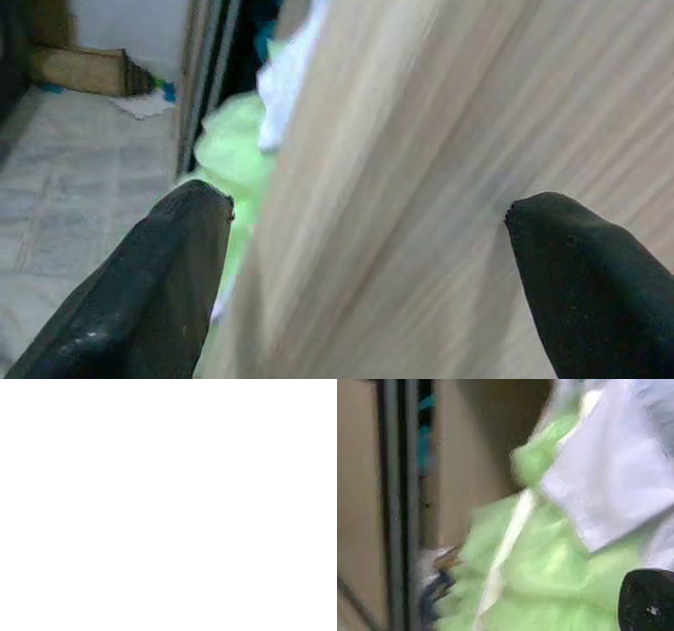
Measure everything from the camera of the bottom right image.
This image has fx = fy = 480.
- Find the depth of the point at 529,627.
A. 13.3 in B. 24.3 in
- B.
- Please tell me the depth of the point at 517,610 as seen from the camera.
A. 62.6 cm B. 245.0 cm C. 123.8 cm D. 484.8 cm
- A.
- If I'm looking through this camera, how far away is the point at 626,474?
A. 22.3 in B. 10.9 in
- A.
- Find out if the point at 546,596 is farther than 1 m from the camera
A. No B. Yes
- A.
